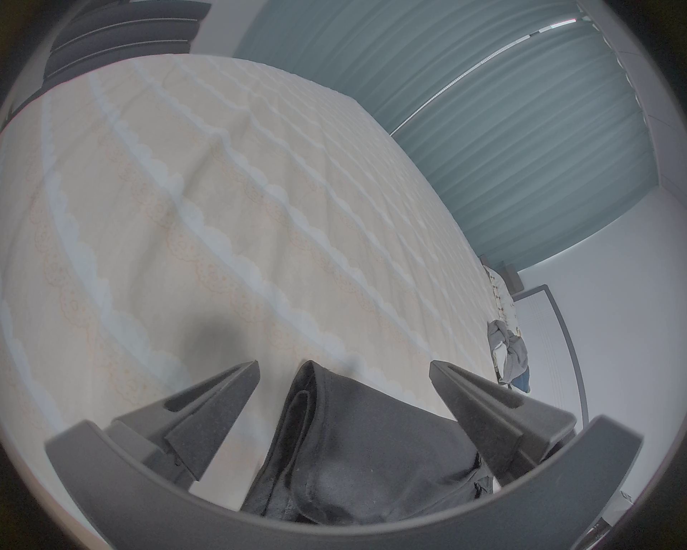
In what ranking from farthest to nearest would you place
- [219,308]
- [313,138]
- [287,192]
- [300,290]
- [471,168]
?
[471,168] > [313,138] > [287,192] > [300,290] > [219,308]

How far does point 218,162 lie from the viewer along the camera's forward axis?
13.1 centimetres

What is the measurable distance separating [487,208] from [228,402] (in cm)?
179.5

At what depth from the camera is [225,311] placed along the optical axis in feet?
0.33

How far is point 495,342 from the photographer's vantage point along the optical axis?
50.4 centimetres

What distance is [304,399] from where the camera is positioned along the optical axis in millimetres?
104

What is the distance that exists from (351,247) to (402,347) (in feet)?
0.42

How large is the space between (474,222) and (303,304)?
1.72 metres

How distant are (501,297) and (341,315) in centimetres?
141.3

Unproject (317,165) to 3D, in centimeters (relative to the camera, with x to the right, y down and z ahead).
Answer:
(-3.5, -15.2, 23.2)

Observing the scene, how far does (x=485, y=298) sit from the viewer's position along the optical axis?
74.2 centimetres

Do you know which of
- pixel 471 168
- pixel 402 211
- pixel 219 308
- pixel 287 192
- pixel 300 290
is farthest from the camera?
pixel 471 168

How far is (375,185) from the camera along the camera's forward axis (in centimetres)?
34.4

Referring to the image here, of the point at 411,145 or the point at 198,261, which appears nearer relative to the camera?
the point at 198,261

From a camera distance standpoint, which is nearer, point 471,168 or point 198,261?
point 198,261

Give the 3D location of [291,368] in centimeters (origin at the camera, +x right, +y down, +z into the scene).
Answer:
(-3.4, 6.2, 11.4)

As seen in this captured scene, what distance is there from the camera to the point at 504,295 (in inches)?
41.22

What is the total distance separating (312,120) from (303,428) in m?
0.45

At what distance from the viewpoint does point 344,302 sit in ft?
0.56

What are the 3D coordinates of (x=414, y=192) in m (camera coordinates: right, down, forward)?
(0.236, -0.275, 0.558)

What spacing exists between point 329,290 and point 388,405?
11.4cm

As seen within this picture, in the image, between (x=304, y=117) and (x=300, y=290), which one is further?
(x=304, y=117)

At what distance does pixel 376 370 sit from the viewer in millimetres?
160
